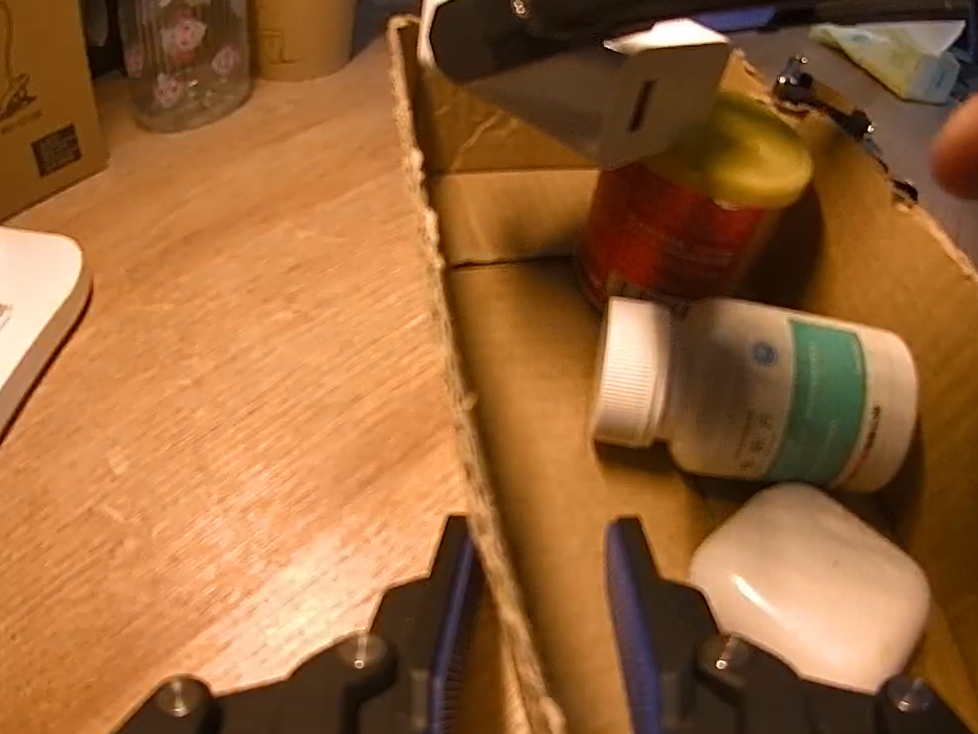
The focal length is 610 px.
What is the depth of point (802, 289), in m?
0.17
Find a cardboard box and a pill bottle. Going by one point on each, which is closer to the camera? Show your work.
Cardboard box: at (503, 215), depth ≈ 21.1 cm
Pill bottle: at (747, 390), depth ≈ 12.4 cm
Compare the depths: 12.4 < 21.1
Closer: pill bottle
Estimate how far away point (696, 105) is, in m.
0.13
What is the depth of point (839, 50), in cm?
46.7
